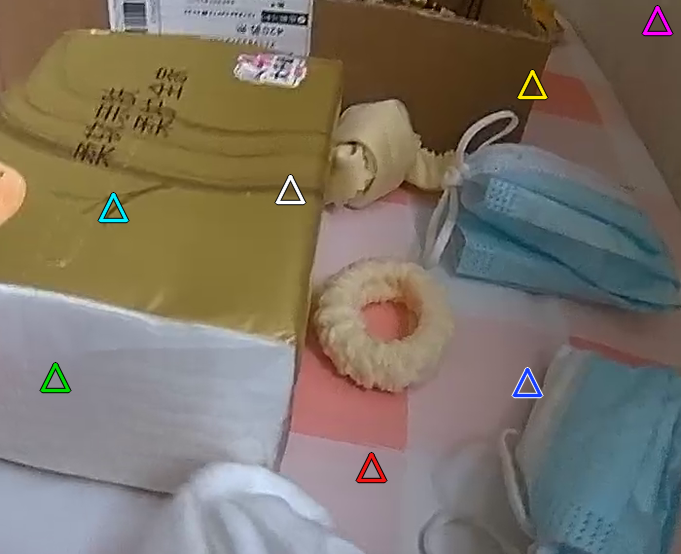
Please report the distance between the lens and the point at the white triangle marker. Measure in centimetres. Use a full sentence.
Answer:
The range from the camera to the point at the white triangle marker is 16.8 cm.
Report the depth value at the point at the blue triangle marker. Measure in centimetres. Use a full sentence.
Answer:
From the lens, the point at the blue triangle marker is about 22.1 cm away.
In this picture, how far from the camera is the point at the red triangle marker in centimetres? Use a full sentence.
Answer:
Relative to the camera, the point at the red triangle marker sits at a depth of 18.6 cm.
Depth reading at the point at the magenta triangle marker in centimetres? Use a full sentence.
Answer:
The depth at the point at the magenta triangle marker is 38.4 cm.
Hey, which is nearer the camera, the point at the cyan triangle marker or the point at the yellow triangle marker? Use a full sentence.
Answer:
Comparing the point at the cyan triangle marker with the point at the yellow triangle marker, the nearer to the camera is the point at the cyan triangle marker.
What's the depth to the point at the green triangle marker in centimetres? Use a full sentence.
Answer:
The point at the green triangle marker is at a depth of 14.2 cm.
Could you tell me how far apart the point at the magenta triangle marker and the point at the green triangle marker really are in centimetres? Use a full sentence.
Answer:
The actual distance between the point at the magenta triangle marker and the point at the green triangle marker is close to 39.0 cm.
